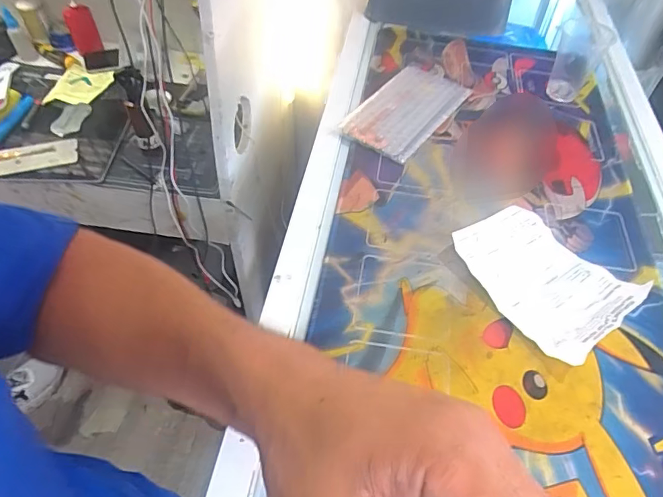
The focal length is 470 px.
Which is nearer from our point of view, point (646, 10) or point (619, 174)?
point (619, 174)

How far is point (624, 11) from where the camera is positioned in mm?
828

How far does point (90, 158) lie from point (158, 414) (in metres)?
0.711

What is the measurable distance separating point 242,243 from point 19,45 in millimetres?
704

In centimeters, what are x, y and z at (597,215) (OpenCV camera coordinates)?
(26.3, -3.2, 45.0)

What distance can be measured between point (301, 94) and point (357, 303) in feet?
2.854

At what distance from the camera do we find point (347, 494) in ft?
0.497

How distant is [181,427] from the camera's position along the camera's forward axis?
1.325m

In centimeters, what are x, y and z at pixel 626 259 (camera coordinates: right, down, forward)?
(27.3, 1.0, 41.9)

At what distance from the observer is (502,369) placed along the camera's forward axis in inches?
13.67

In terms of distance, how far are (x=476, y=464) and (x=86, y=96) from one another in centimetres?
113.1

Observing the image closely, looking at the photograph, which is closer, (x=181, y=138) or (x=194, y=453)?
(x=181, y=138)

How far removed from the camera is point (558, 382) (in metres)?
0.340

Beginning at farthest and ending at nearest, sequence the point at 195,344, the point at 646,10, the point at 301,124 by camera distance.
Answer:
the point at 301,124
the point at 646,10
the point at 195,344

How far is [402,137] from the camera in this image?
49.8 centimetres

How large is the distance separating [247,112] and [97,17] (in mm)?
557

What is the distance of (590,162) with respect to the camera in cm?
50.3

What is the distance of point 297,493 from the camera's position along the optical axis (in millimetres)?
160

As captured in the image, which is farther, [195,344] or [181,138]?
[181,138]

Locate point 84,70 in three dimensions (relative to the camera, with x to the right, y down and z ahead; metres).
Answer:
(-0.541, -0.391, 1.086)

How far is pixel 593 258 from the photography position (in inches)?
16.49

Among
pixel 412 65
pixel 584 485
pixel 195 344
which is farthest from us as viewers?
pixel 412 65

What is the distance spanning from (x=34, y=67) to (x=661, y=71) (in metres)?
1.320
